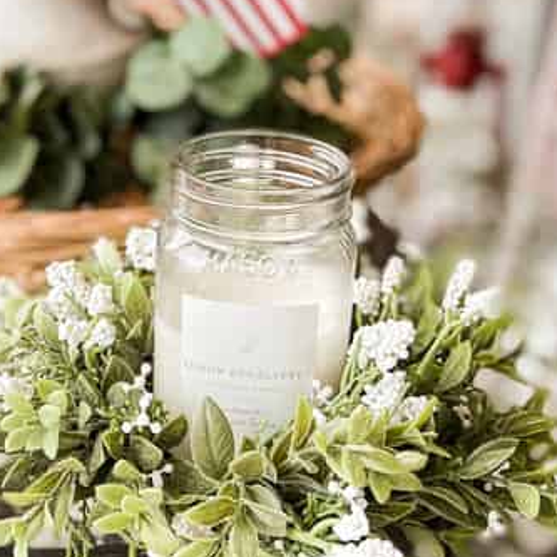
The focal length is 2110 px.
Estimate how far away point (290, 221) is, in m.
1.050
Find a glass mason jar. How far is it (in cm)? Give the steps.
Pixel: (255, 275)
Endpoints: (238, 432), (271, 134)
Span in pixels = √((271 - 238)² + (432 - 134)²) = 300 px
Real span ≈ 15.0 cm
Distance from the camera = focal length × real span / span in pixels = 2110 × 15.0 / 300 = 105.5 cm
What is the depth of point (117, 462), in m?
1.047
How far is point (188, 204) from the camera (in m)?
1.066
